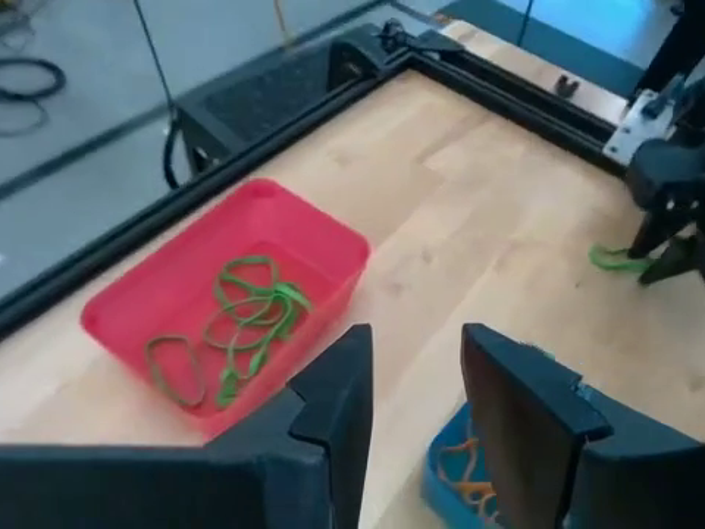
Q: From the camera, how far is the red rectangular plastic basket at [149, 300]? No need to be exact.
A: 37 centimetres
Q: How far is the red rectangular plastic basket at [149, 300] away from the point at [28, 182]? No need to be exact.
A: 153 centimetres
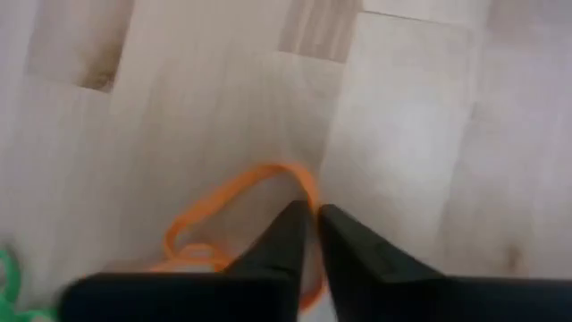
Q: From the camera, how far is the point at [10, 71]? No need to be exact.
A: 13 centimetres
Q: How far is the point at [10, 71] away from the point at [121, 144]? No need to be exact.
A: 7 centimetres
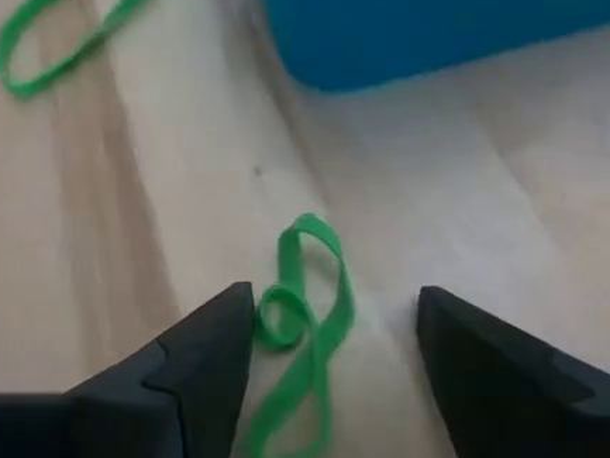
Q: From the camera, how far is the point at [389, 69]? No need to be exact.
A: 13 centimetres
Q: How far is the point at [551, 392] away from the point at [176, 82]? No need to be exact.
A: 13 centimetres
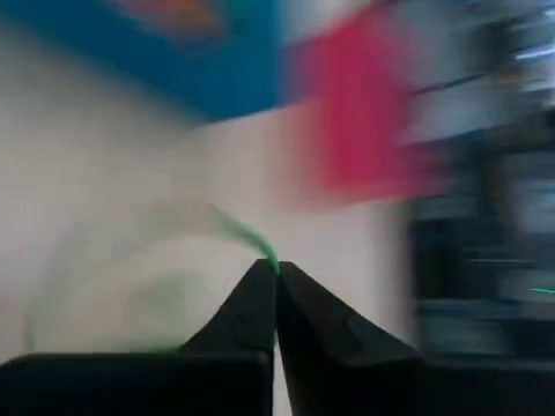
Q: From the camera, how far is the point at [316, 104]? No need to be exact.
A: 38 centimetres
Q: How far is the point at [367, 180] away from the point at [2, 59]? No need to be exact.
A: 28 centimetres
